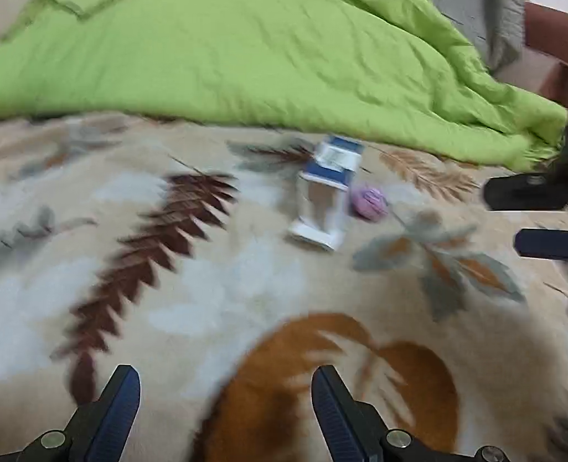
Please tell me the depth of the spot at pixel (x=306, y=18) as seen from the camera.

Maybe 0.529 m.

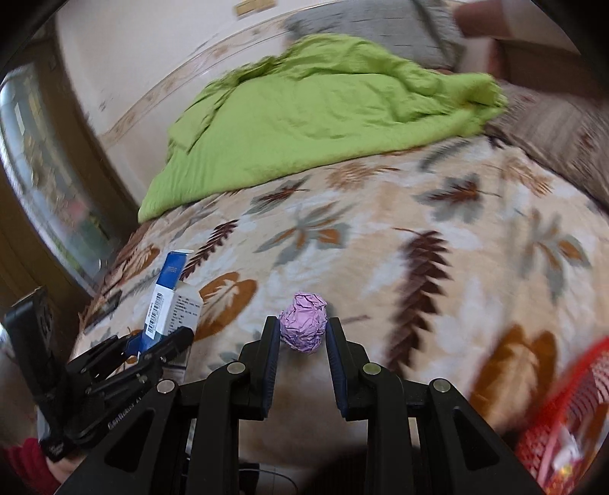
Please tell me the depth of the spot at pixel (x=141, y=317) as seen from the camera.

Maybe 0.337 m.

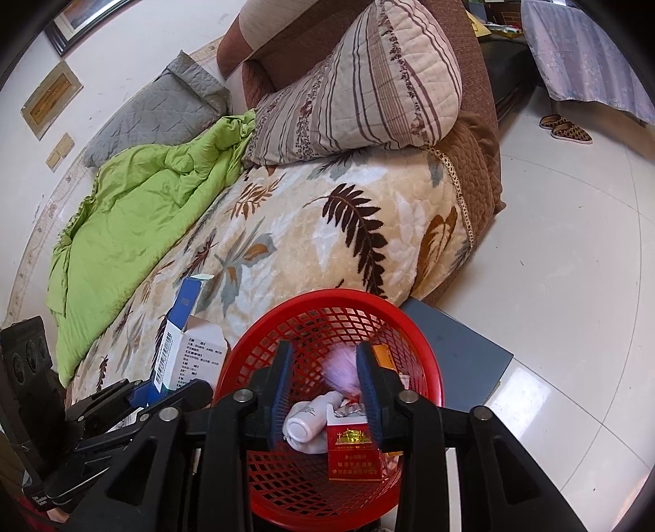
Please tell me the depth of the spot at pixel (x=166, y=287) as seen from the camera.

Maybe 0.482 m.

